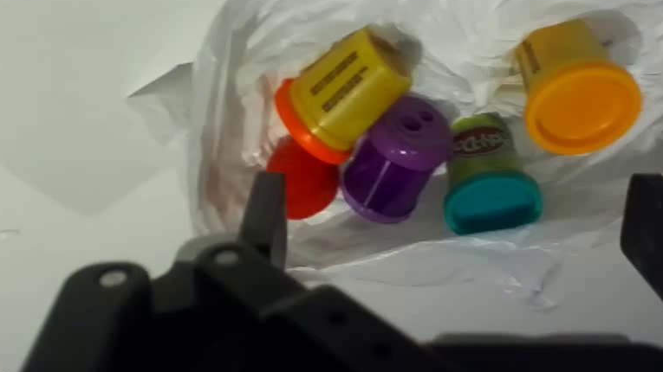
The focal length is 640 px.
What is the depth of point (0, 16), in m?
0.314
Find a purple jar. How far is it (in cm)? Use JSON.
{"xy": [395, 162], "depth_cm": 32.2}
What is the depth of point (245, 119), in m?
0.341
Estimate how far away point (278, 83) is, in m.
0.323
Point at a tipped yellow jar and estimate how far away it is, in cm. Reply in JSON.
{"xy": [349, 87], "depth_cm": 29.7}
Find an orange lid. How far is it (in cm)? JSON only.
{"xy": [581, 105], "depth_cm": 29.0}
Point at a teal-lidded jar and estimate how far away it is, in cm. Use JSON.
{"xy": [493, 201], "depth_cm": 32.7}
